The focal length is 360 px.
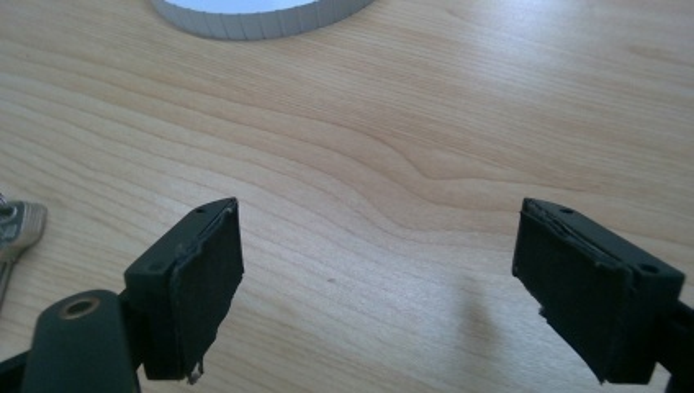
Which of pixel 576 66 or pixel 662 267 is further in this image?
pixel 576 66

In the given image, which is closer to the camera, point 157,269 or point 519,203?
point 157,269

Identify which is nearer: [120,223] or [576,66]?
[120,223]

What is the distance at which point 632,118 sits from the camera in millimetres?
154

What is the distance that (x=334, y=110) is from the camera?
0.166 m

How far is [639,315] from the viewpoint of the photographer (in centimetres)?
6.2

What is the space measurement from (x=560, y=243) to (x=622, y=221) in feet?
0.264

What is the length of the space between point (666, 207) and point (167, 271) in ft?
0.555

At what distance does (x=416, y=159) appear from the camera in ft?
0.493

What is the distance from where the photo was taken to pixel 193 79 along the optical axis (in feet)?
0.598

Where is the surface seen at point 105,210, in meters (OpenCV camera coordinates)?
(-0.100, 0.006, 0.147)

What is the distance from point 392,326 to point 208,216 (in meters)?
0.070

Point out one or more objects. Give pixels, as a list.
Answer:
- small silver metal key (15, 234)

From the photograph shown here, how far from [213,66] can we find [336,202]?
0.106 metres

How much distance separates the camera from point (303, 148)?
157 millimetres

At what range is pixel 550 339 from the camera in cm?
11.4

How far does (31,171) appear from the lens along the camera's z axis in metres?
0.159

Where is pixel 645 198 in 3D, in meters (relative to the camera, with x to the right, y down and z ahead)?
(0.115, 0.001, 0.136)
